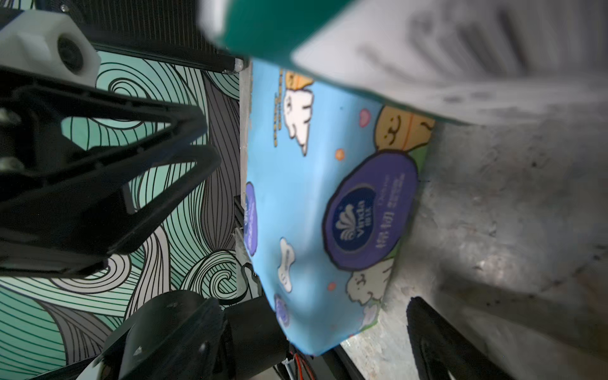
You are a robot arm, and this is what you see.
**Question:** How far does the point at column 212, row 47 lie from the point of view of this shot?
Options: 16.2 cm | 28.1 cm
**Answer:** 28.1 cm

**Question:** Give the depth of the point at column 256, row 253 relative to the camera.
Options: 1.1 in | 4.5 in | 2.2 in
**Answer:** 4.5 in

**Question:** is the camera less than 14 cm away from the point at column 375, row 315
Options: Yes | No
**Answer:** Yes

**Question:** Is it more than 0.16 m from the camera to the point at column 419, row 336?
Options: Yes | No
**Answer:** No

